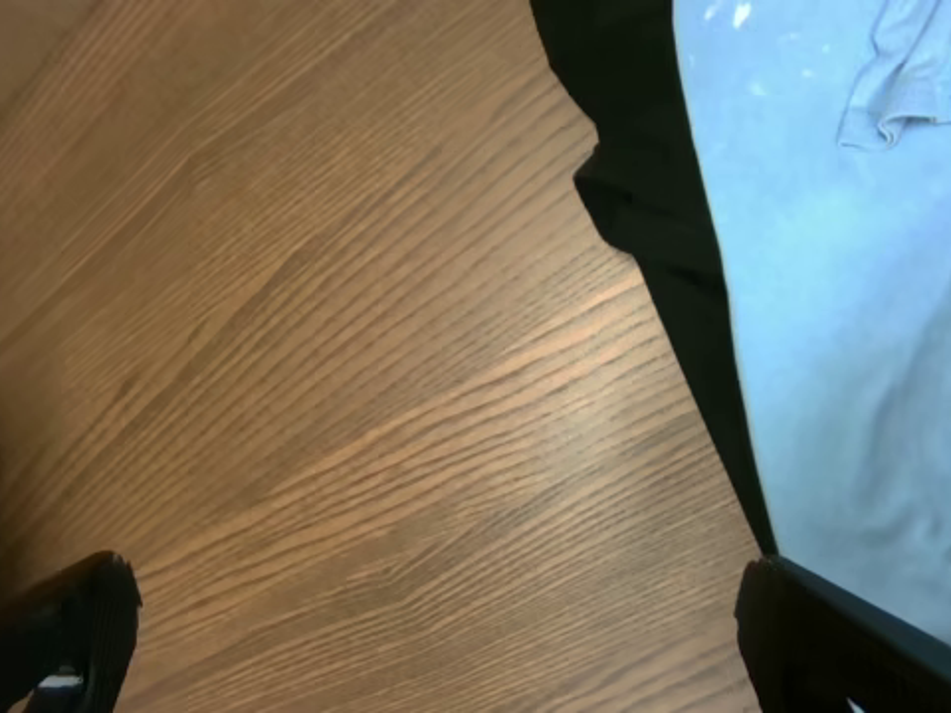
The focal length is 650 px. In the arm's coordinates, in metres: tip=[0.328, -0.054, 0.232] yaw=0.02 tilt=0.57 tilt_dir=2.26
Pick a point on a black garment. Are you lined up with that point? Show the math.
Black garment: at (607, 38)
Spot straight below the gripper: (615, 429)
Offset right in the image: about -0.003 m
Offset up in the image: about 0.189 m
Image right, in the arm's axes = (cos(yaw), sin(yaw)) = (cos(0.02), sin(0.02)) = (1.000, 0.020)
Image up, in the arm's axes = (-sin(yaw), cos(yaw)) = (-0.020, 1.000)
Move = offset right * image right + offset up * image up = -0.003 * (1.000, 0.020) + 0.189 * (-0.020, 1.000) = (-0.007, 0.189) m
Target = tip + move = (0.328, -0.054) + (-0.007, 0.189) = (0.321, 0.135) m
Distance to move = sqrt((-0.007)^2 + 0.189^2) = 0.189 m
Lined up (within 0.02 m)? 0.189 >= 0.02, so no
